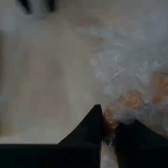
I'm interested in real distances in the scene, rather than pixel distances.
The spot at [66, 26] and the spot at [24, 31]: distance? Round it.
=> 12 centimeters
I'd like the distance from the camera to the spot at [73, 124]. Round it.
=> 25 centimeters
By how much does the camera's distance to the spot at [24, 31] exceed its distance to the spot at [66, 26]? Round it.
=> 6 centimeters
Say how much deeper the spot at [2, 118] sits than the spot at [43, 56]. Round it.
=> 5 centimeters
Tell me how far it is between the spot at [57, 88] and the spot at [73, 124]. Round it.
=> 7 centimeters
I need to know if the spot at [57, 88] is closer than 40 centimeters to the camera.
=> yes
